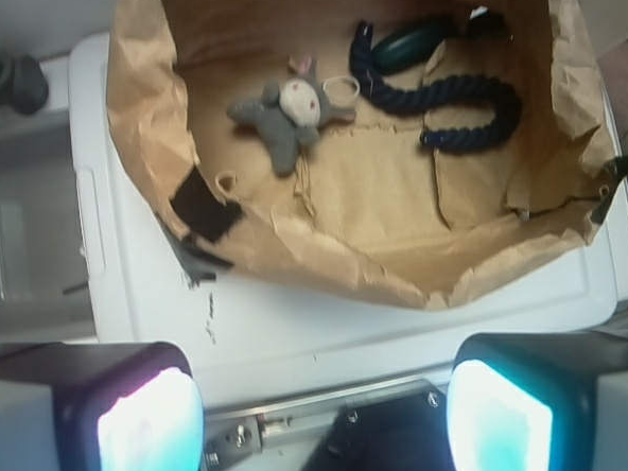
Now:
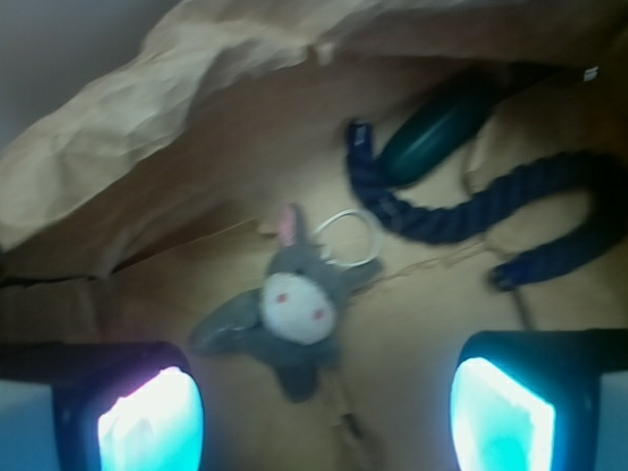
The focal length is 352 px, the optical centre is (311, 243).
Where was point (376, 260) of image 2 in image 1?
[353, 109]
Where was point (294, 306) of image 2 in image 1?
[301, 92]
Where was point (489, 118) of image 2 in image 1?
[442, 41]
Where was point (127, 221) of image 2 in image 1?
[210, 28]
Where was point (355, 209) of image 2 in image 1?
[348, 76]
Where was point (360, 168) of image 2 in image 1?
[358, 47]
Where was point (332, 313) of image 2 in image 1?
[320, 112]
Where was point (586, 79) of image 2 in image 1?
[510, 38]
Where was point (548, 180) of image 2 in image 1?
[467, 86]
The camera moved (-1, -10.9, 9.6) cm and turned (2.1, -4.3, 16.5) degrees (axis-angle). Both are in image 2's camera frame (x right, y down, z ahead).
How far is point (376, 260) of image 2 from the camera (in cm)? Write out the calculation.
In image 1: (353, 109)
Lens distortion: small
With the camera's turn undone = (353, 109) rotated by (-2.1, 4.3, -16.5) degrees = (341, 112)
Shift in y = 112 − 260 = -148 px
Pixels from centre = 112 − 243 = -131 px
Depth = (focal length × move down − pixels from centre × move ahead) ÷ shift = (352 × (-10.9) − (-131) × 9.6) ÷ (-148) = (-3836.8 − (-1257.6)) ÷ (-148) = -2579.2 ÷ (-148) = 17.4 cm
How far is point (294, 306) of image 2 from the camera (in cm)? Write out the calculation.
In image 1: (301, 92)
Lens distortion: small
With the camera's turn undone = (301, 92) rotated by (-2.1, 4.3, -16.5) degrees = (287, 113)
Shift in y = 113 − 306 = -193 px
Pixels from centre = 113 − 243 = -130 px
Depth = (focal length × move down − pixels from centre × move ahead) ÷ shift = (352 × (-10.9) − (-130) × 9.6) ÷ (-193) = (-3836.8 − (-1248)) ÷ (-193) = -2588.8 ÷ (-193) = 13.4 cm
